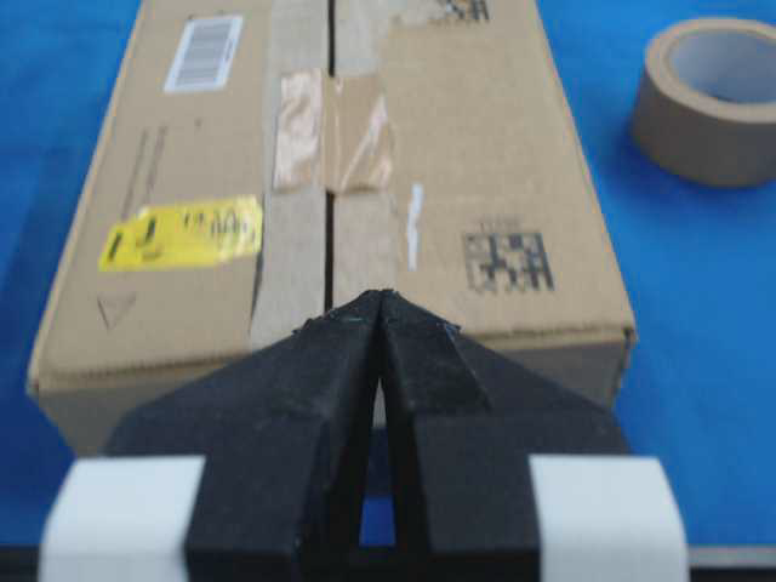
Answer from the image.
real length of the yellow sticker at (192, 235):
6.2 centimetres
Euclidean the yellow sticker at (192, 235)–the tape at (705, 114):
28.3 centimetres
